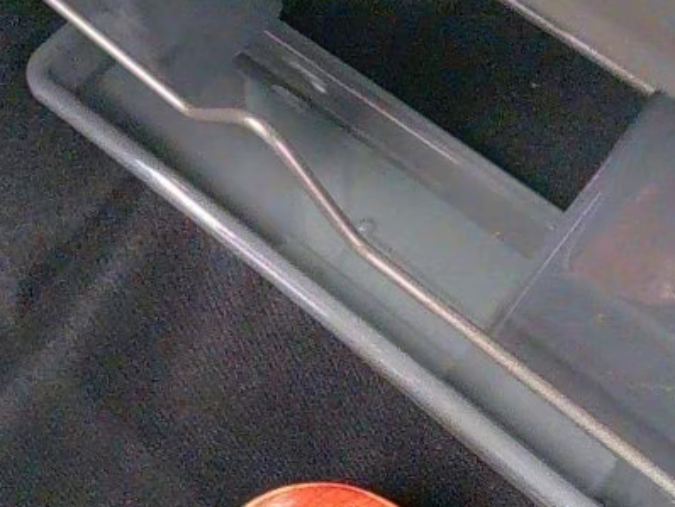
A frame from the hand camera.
As for the spot at column 497, row 321 and the spot at column 618, row 448, the farther away is the spot at column 497, row 321.
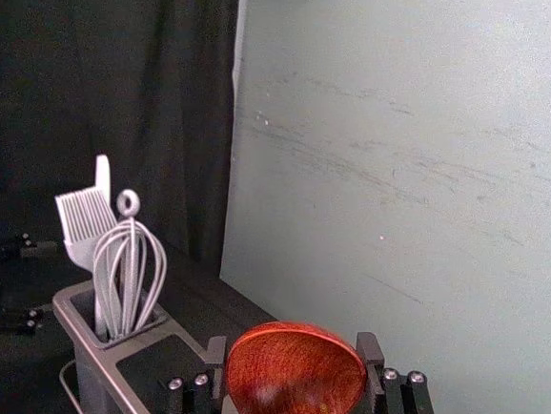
As for the spot at column 133, row 307 and the spot at column 408, row 227, the farther away is the spot at column 408, row 227.
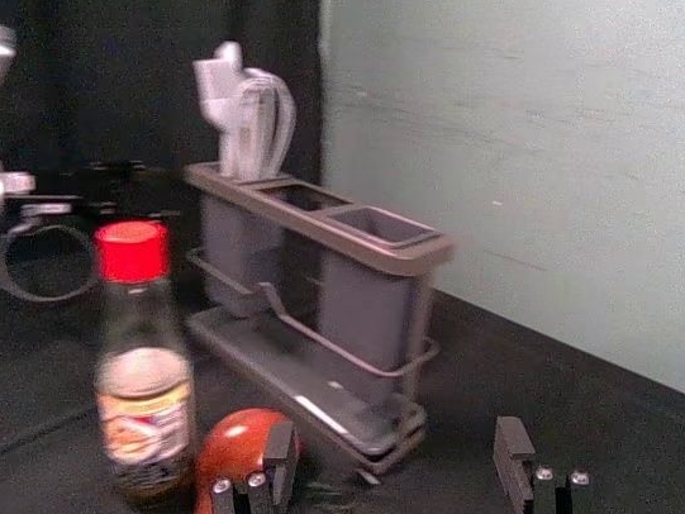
As for the spot at column 655, row 291 and the spot at column 437, row 158, the farther away is the spot at column 437, row 158.
